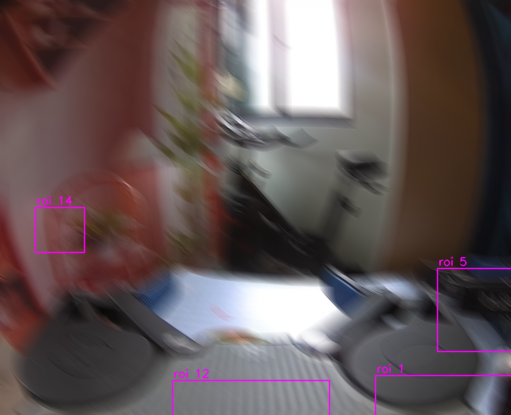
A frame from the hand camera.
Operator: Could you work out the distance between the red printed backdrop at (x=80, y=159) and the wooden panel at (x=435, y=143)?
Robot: 1124 millimeters
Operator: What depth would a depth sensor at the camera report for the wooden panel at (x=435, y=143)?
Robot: 549 millimeters
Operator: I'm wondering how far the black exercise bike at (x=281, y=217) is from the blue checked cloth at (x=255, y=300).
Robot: 725 millimeters
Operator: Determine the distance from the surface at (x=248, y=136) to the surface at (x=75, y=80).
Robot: 780 millimeters
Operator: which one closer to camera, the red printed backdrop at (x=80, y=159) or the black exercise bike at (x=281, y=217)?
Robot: the red printed backdrop
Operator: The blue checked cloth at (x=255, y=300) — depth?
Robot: 582 millimeters
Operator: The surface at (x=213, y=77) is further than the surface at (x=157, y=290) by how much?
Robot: 948 millimeters
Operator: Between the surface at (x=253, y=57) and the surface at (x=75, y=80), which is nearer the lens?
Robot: the surface at (x=75, y=80)
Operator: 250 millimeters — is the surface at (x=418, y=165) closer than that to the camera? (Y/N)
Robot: N
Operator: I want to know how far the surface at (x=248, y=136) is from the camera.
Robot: 1062 millimeters
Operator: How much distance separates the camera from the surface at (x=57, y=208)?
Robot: 572 millimeters
